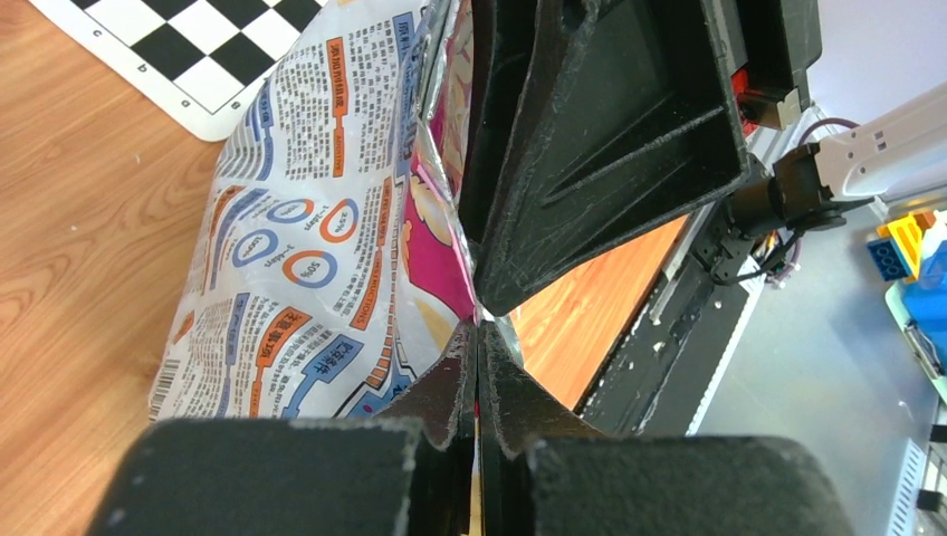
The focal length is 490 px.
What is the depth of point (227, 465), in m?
0.032
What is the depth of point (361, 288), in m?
0.215
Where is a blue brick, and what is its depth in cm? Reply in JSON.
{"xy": [882, 248], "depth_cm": 72.1}
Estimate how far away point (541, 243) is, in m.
0.132
